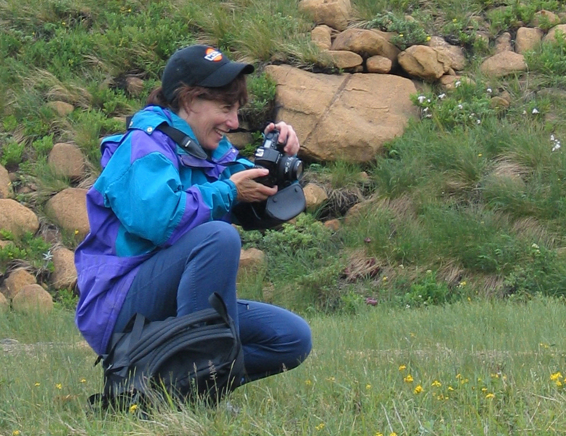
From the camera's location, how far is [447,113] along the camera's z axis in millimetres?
18187

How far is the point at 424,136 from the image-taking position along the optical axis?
706 inches

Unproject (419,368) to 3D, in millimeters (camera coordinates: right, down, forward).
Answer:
(637, 701, 8141)

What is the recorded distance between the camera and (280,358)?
7695 mm

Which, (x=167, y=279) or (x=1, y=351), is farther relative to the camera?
(x=1, y=351)

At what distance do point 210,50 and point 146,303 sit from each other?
127 cm

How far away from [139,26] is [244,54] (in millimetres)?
1607

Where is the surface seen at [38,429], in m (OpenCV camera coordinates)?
(-0.92, 0.80, 6.56)

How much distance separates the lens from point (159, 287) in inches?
273

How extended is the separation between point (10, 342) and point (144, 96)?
23.8 ft

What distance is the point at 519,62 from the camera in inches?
757

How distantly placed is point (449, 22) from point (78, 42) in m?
4.40

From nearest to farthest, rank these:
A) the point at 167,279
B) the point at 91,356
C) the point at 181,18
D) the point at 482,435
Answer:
the point at 482,435 → the point at 167,279 → the point at 91,356 → the point at 181,18

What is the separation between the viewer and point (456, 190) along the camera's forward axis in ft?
55.9

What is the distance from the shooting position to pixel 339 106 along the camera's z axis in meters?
18.6

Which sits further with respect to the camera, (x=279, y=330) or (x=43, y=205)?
(x=43, y=205)

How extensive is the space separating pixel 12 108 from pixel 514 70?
5.60m

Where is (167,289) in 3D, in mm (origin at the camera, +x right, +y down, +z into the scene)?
(-462, 286, 6953)

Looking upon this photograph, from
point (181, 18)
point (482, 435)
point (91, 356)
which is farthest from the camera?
point (181, 18)

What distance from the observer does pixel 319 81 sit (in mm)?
19141

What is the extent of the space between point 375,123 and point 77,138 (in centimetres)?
316

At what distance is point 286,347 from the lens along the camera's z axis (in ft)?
25.2

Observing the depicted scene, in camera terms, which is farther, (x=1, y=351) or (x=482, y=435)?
(x=1, y=351)
